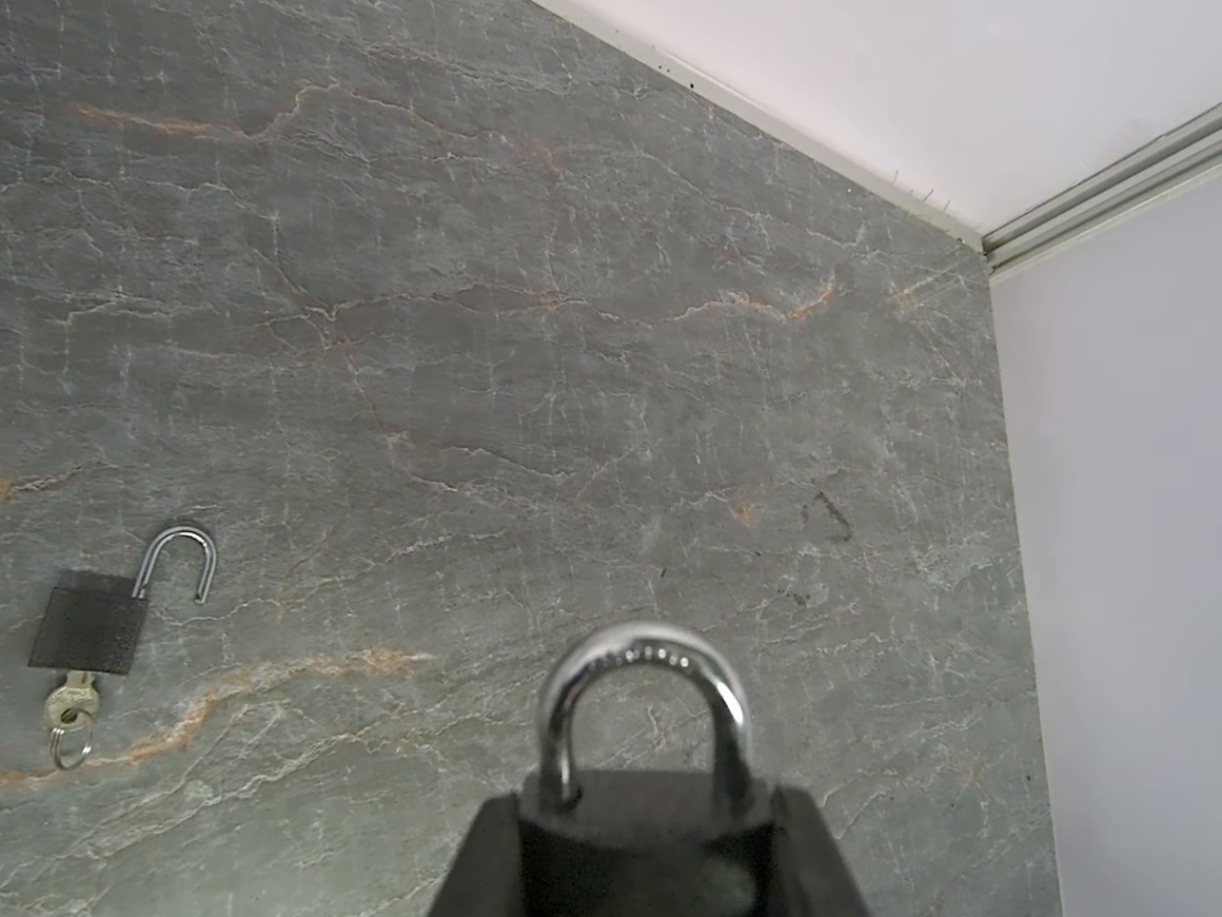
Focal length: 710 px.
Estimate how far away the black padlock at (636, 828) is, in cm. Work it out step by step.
Actual span ≈ 2.9 cm
Edges: (522, 834), (769, 822)
Span in pixels = sqrt((769 - 522)^2 + (834 - 822)^2) = 247 px
Distance from the camera = focal length * actual span / span in pixels = 710 * 2.9 / 247 = 8.3 cm
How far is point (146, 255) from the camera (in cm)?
32.6
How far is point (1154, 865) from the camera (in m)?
0.518
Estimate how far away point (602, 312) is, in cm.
45.1
